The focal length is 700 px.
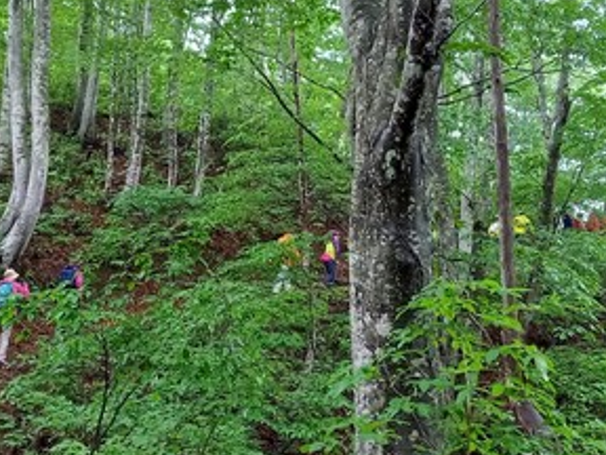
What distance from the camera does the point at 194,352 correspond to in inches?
142

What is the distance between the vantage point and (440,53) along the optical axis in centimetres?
337

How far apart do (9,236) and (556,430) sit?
1150cm

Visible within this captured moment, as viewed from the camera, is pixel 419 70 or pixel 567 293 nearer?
pixel 419 70

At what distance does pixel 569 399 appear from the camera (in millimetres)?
7167

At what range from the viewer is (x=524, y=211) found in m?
13.1

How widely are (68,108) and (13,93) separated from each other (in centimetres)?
1084

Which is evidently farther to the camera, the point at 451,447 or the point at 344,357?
the point at 344,357

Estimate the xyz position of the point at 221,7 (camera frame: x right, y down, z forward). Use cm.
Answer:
(-62, -168, 510)

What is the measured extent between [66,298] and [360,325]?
5.01 ft

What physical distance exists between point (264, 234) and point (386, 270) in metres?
13.1

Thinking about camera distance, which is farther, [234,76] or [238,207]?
[234,76]

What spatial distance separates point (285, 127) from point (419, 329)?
10786 mm

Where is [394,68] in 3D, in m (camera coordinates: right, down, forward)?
(0.49, -0.86, 3.67)

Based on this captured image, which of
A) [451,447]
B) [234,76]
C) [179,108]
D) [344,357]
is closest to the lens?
[451,447]

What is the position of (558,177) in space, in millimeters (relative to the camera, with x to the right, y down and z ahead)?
(4111, -851, 11457)

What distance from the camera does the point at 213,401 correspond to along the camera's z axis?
3.91 m

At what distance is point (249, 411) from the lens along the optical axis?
3.78 meters

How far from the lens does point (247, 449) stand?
4.26 m

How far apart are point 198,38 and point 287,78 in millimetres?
2853

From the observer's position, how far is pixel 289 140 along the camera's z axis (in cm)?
1282

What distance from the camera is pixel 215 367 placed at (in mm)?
3622

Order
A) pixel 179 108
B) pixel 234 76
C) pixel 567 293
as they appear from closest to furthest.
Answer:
1. pixel 567 293
2. pixel 234 76
3. pixel 179 108
